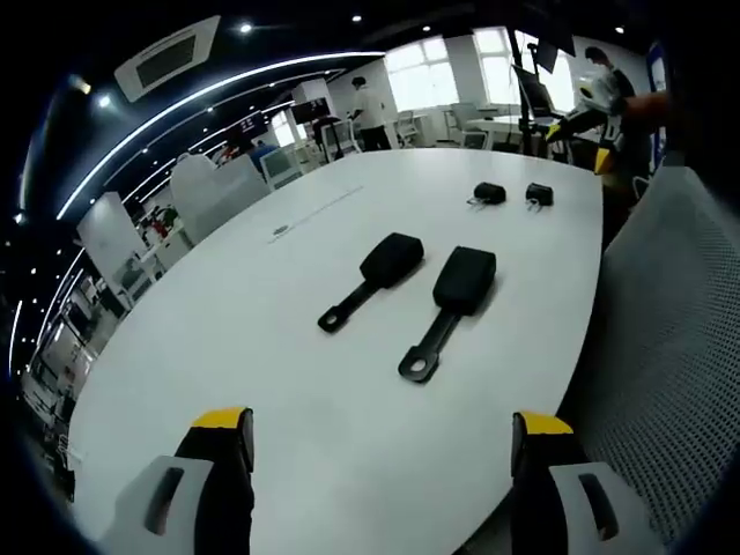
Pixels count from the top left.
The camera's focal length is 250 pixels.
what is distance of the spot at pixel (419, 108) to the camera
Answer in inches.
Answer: 137.7 inches
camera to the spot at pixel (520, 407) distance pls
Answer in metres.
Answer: 0.153 metres
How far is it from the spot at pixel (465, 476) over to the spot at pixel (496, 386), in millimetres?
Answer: 76 millimetres
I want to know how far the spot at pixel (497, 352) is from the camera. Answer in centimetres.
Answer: 19.3 centimetres
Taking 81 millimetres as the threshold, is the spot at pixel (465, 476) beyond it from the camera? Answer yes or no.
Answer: Yes
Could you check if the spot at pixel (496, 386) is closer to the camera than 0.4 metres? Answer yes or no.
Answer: Yes
